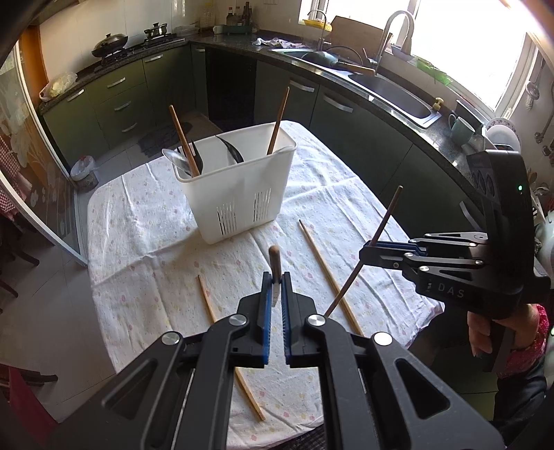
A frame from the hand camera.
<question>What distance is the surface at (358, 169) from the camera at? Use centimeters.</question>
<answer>Around 76.8 cm.</answer>
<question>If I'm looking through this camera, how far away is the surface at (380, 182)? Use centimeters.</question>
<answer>The camera is 71.4 cm from the surface at (380, 182).</answer>
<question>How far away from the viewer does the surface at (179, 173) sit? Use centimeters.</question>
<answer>It's about 21.2 cm away.</answer>
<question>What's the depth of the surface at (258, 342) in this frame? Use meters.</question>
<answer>Estimated at 0.068 m.</answer>
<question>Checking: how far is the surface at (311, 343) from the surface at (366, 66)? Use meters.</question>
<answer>I get 1.157 m.</answer>
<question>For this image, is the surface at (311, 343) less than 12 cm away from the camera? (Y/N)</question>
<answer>Y</answer>
